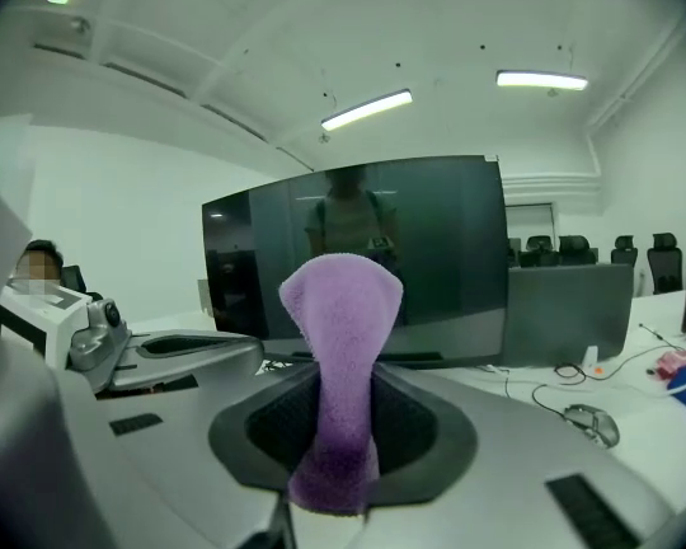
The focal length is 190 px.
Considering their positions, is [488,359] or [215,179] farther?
[215,179]

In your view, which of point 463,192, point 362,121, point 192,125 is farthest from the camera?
point 362,121

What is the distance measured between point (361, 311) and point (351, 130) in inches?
148.36

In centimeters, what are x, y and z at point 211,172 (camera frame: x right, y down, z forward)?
(-174.2, -134.0, 205.7)

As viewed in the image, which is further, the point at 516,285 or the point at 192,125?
the point at 192,125

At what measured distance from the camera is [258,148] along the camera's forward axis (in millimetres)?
2727

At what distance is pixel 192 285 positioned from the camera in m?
1.816

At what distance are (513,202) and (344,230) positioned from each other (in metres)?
3.425

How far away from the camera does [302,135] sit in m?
3.010

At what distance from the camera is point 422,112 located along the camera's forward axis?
2.312 m

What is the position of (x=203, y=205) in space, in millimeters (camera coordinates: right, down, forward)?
(-331, -162, 382)

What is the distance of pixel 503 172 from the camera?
7.251ft

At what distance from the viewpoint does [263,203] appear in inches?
13.62

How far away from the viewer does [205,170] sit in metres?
1.978

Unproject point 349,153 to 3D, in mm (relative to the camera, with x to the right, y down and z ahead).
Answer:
(136, -2421, 3430)

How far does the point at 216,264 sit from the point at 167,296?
6.337ft

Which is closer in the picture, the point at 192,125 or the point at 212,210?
the point at 212,210

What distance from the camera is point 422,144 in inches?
108.46

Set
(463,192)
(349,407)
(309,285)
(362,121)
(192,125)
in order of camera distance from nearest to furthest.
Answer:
(349,407) → (309,285) → (463,192) → (192,125) → (362,121)

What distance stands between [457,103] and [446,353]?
349.3 centimetres

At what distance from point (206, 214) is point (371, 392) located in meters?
0.488

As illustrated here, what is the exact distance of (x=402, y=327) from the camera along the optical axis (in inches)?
12.45

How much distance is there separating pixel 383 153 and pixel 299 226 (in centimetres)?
356.4
